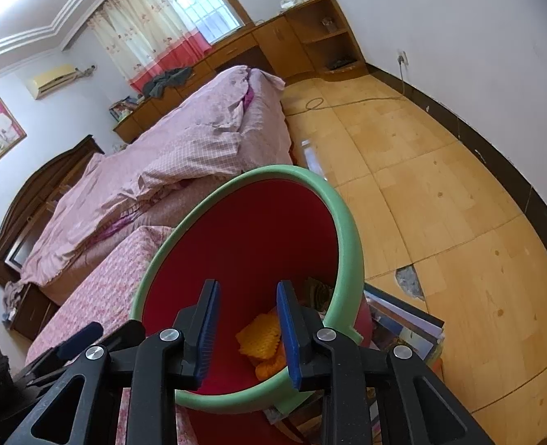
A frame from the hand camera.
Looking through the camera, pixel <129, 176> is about 3.6 ft away.
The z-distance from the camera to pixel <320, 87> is 6.8 ft.
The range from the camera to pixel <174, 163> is 2.2 ft.
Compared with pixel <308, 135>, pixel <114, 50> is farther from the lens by 2.5 ft.
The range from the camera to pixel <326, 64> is 6.9 ft.
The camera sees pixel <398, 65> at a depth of 3.9 ft.
